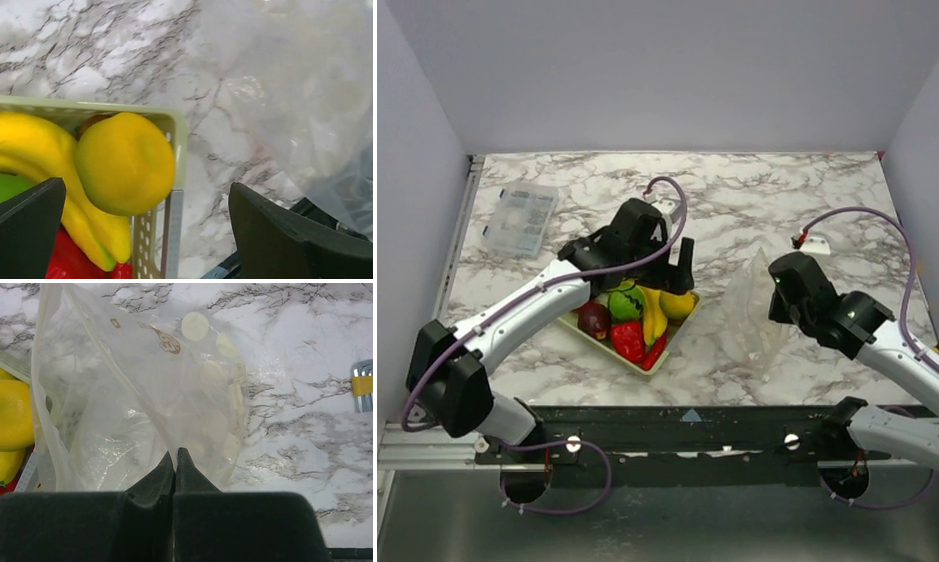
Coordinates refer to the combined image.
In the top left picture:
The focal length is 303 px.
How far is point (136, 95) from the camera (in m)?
0.31
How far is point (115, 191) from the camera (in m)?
0.19
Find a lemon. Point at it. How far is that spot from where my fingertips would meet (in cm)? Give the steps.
Where the fingertips would meet: pixel (144, 190), depth ≈ 14.9 cm
Lemon: pixel (125, 164), depth ≈ 18.7 cm
Ahead = object depth - fingertip depth = 18.7 - 14.9 = 3.8 cm
Right of the fingertips ≈ -1.3 cm
Down from the fingertips ≈ -1.1 cm
Straight-line distance = √(ahead² + right² + down²) = √(3.8² + (-1.3)² + (-1.1)²) = 4.2 cm
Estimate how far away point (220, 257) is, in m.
0.37
